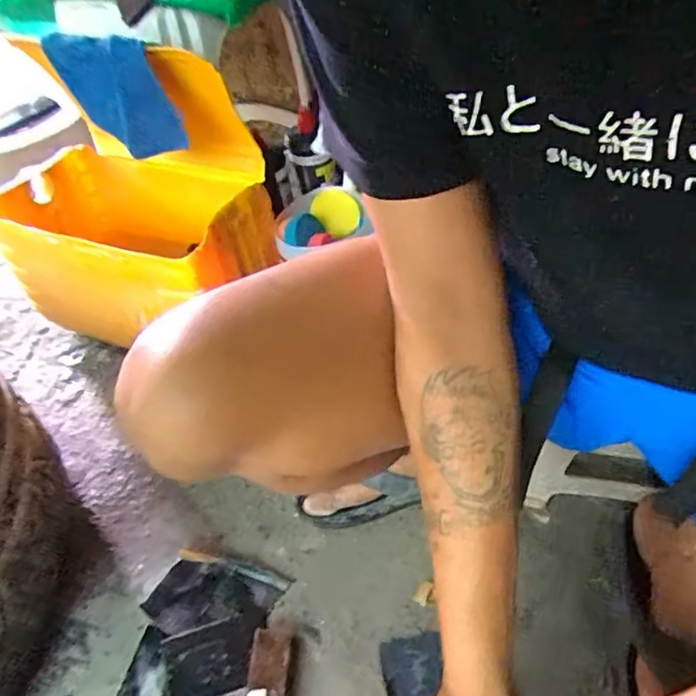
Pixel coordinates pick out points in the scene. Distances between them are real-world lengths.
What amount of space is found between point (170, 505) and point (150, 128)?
49.5cm

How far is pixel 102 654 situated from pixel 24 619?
0.321ft

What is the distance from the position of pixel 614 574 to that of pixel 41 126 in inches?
51.07

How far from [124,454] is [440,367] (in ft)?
1.943

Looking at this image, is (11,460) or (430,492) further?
(11,460)

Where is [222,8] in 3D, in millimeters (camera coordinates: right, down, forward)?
(-162, -438, 713)

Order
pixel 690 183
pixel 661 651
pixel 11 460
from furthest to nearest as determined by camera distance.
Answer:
pixel 11 460 → pixel 661 651 → pixel 690 183

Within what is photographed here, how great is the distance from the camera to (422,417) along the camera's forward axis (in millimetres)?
350

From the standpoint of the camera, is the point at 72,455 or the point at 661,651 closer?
the point at 661,651

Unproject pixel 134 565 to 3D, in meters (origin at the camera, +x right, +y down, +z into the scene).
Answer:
(-0.262, 0.267, 0.680)

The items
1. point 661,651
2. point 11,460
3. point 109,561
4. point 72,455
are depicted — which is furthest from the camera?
point 72,455

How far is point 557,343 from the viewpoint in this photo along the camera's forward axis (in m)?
0.422

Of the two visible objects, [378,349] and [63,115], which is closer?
[378,349]

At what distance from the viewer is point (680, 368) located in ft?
1.292

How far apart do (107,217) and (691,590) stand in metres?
0.964

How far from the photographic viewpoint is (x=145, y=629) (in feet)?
2.058

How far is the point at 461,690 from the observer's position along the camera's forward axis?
31.8 cm

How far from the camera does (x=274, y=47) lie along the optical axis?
1.060m

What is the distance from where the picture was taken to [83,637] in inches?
24.60

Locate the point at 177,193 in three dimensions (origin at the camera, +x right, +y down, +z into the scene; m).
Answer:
(-0.290, -0.264, 0.944)

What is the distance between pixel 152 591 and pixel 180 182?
0.641 m

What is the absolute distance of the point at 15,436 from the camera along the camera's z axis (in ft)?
1.998

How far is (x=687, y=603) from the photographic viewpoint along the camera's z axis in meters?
0.509
